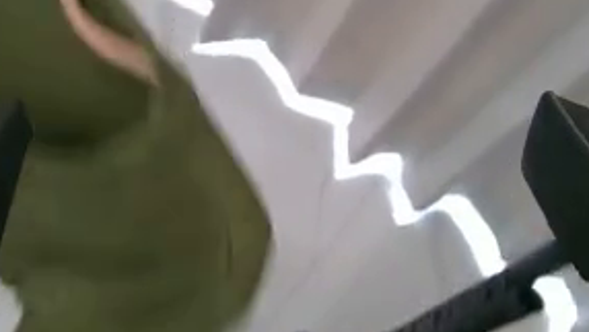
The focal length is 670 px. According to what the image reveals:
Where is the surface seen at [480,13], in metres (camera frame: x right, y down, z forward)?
(0.305, -0.254, 1.135)

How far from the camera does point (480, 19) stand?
1.143m

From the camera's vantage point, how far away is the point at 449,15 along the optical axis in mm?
1176

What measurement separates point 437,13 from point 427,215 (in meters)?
0.456

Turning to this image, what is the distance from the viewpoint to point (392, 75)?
131.4 centimetres

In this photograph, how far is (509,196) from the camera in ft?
4.519

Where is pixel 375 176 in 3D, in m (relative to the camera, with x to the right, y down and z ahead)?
(0.168, 0.020, 1.461)

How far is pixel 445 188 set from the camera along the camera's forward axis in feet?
4.569

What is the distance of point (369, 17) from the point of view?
127.2cm

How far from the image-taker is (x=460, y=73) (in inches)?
48.01

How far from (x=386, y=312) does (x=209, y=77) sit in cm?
60.4

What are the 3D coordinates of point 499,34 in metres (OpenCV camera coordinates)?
(0.337, -0.221, 1.146)

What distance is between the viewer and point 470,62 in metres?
1.200

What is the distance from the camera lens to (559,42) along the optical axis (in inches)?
43.48

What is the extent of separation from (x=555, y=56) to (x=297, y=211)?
0.550 meters
